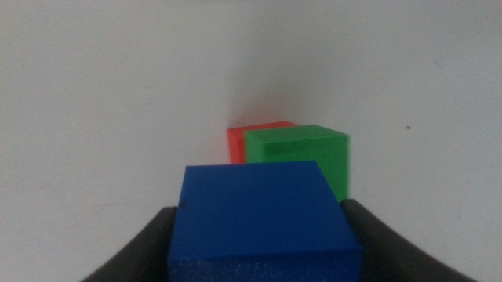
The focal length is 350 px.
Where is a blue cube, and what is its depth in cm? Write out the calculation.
Position in the image: (262, 231)
Edges: (175, 221), (347, 221)
Apparent size = 347 - 175 = 172 px
Real size ≈ 5.1 cm
Distance from the camera = focal length * real size / apparent size = 350 * 5.1 / 172 = 10.4 cm
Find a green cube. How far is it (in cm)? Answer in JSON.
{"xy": [306, 142], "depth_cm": 18.9}
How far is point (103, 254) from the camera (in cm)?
27.1
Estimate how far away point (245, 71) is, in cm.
27.1
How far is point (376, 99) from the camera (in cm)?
29.6
